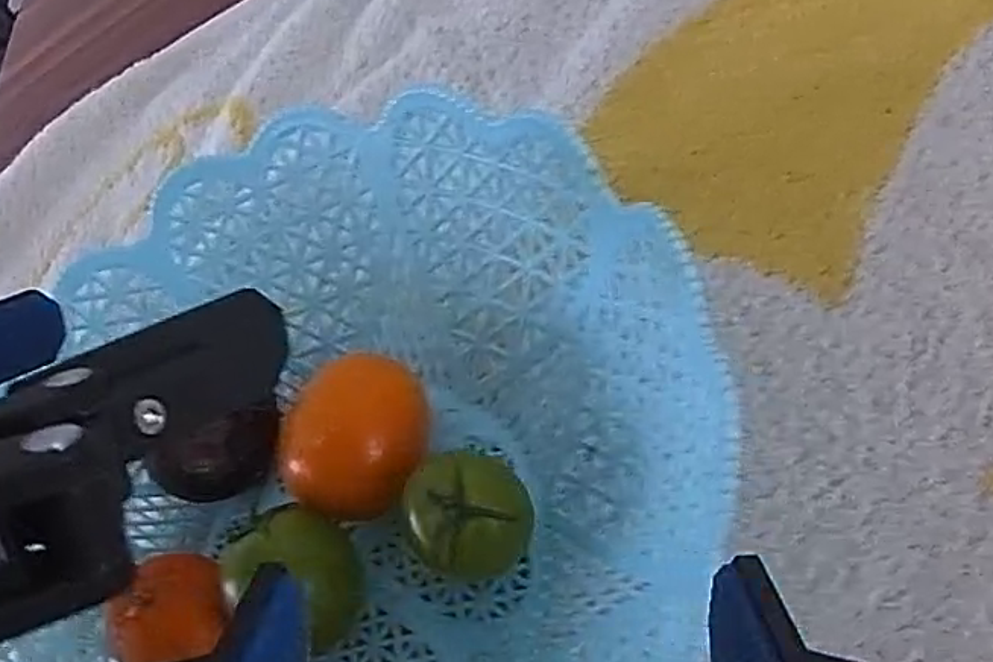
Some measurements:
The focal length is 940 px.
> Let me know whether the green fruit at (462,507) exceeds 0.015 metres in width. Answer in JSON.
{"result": true}
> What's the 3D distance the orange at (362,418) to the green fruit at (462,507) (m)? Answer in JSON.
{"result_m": 0.035}
